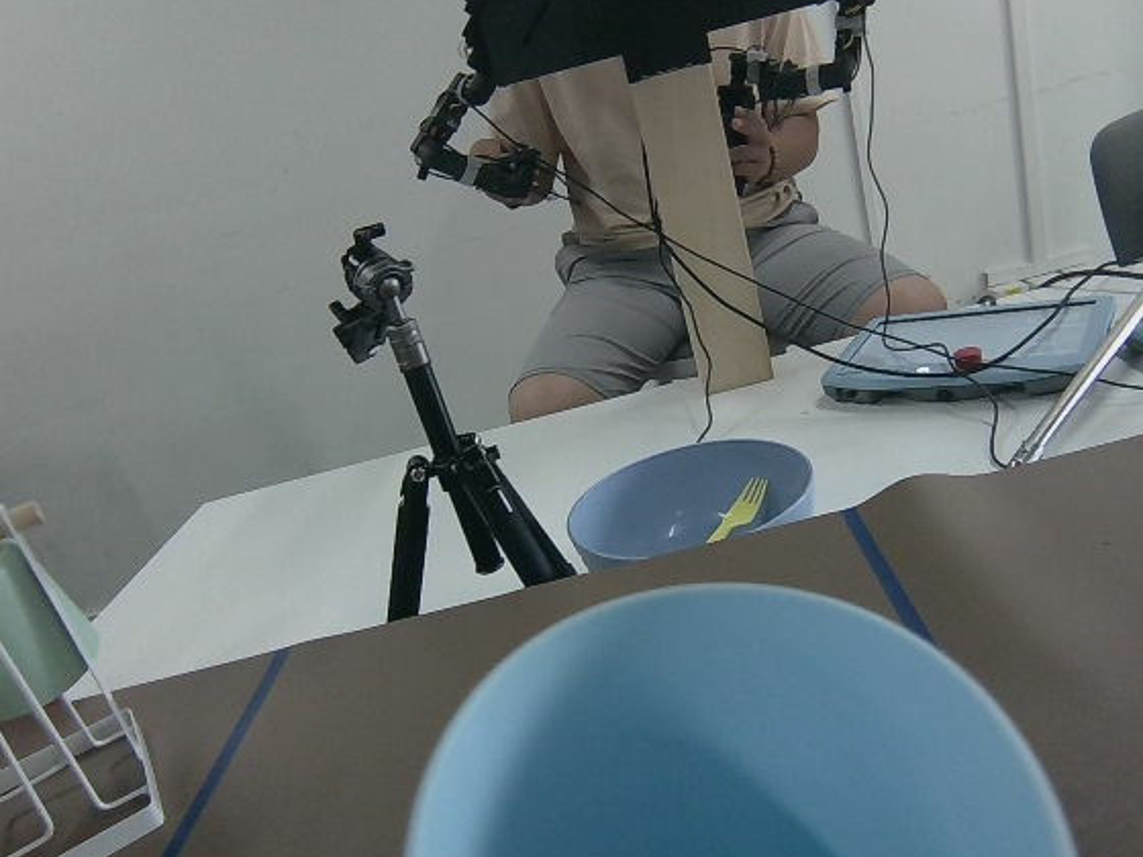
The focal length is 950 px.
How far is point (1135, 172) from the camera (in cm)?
162.3
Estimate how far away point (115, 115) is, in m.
2.231
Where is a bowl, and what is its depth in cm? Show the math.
Position in the image: (664, 502)
Endpoints: (567, 528), (808, 465)
Apparent size = sqrt((808 - 567)^2 + (528 - 465)^2) = 249 px
Actual size ≈ 19.6 cm
Depth = focal length * actual size / apparent size = 950 * 19.6 / 249 = 74.8 cm
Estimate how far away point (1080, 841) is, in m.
0.359
